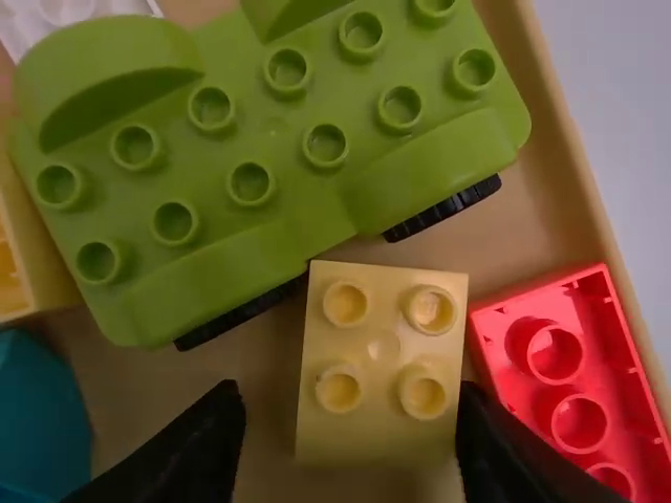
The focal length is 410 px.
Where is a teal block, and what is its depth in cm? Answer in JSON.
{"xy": [36, 420], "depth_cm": 8.5}
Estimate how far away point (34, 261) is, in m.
0.078
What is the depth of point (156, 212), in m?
0.076
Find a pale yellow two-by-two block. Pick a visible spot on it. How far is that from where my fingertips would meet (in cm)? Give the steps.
Where the fingertips would meet: at (346, 404), depth ≈ 9.5 cm
Pale yellow two-by-two block: at (385, 355), depth ≈ 8.1 cm
Ahead = object depth - fingertip depth = 8.1 - 9.5 = -1.4 cm
Right of the fingertips ≈ 0.8 cm
Down from the fingertips ≈ -1.5 cm
Distance = √(ahead² + right² + down²) = √((-1.4)² + 0.8² + (-1.5)²) = 2.2 cm
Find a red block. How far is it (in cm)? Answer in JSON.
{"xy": [577, 378], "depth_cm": 9.0}
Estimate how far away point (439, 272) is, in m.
0.082
